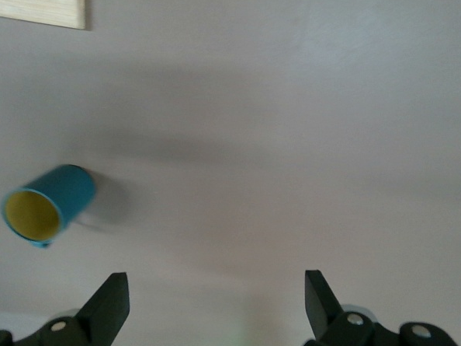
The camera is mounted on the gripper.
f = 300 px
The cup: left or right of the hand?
left
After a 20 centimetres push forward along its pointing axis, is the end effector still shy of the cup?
yes
